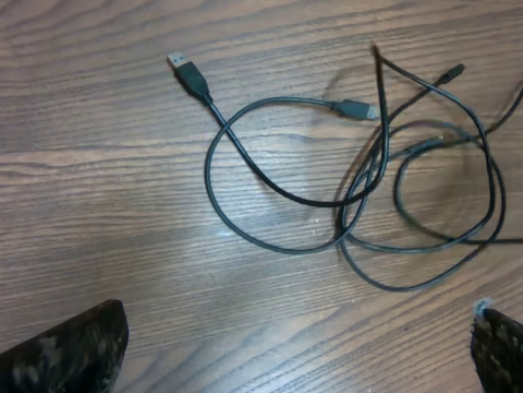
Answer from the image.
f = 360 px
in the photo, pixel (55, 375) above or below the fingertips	Below
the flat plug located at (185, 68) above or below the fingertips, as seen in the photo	Above
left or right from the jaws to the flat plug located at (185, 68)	Left
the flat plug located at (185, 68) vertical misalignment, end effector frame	Up 4.1 centimetres
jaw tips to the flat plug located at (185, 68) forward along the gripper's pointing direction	22.4 centimetres
